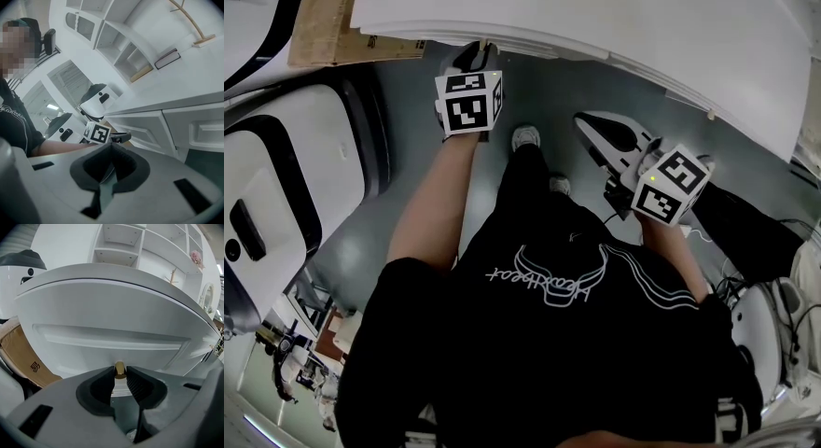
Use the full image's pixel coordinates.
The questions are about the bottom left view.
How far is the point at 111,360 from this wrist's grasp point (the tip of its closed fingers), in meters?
0.023

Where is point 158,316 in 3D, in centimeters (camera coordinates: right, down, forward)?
(6.5, -2.7, 7.9)

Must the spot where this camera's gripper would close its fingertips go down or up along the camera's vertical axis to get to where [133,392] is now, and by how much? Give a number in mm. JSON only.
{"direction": "down", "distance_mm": 31}

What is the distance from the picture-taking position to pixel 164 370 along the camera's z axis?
128mm

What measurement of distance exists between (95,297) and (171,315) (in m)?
0.111

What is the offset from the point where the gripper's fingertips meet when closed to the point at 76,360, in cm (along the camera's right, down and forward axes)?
(-9.4, -0.1, 1.7)

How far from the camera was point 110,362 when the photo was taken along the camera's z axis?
0.121 m

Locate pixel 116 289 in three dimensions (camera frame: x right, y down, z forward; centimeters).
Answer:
(0.4, -5.3, 6.5)

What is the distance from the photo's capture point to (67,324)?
0.092 metres

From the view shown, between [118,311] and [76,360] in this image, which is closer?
[118,311]

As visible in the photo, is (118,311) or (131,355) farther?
(131,355)

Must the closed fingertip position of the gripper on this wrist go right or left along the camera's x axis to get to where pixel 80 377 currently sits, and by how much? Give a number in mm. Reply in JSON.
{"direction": "left", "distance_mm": 53}

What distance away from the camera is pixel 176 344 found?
0.097 meters

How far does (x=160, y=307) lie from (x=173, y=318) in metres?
0.032

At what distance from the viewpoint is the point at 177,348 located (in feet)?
0.326

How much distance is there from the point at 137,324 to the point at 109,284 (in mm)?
63

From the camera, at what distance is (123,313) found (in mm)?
81

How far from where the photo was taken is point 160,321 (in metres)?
0.082

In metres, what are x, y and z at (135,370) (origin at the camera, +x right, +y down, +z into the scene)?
(0.030, 0.046, 0.077)

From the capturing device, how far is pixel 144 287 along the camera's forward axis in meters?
0.063

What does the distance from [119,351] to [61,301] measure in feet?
0.379

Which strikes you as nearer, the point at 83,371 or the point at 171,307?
the point at 171,307

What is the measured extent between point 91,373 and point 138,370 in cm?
5.9

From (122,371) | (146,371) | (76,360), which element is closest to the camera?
(146,371)

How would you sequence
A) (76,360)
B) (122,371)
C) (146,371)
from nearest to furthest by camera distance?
(146,371) < (122,371) < (76,360)

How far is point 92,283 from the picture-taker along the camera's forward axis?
0.215 feet

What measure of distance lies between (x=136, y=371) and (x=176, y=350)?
111 mm
